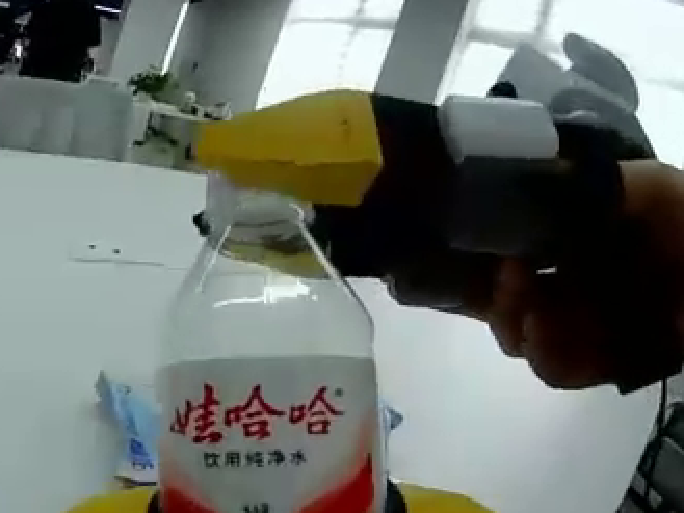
Depth-wise, of point [186, 509] and point [117, 426], the nearer is point [186, 509].
Looking at point [321, 499] and point [545, 17], what sits nearer the lens is point [321, 499].
From the look of it, point [610, 156] is 4.7in from the camera.
The camera is separated from point [441, 233] by 4.8in.
